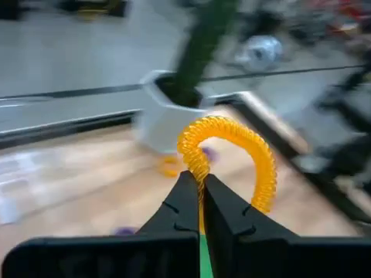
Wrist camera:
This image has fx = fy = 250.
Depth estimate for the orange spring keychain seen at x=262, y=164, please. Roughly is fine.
12 cm

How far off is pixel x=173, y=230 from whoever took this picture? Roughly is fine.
6 cm

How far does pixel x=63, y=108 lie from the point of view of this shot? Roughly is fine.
170 cm

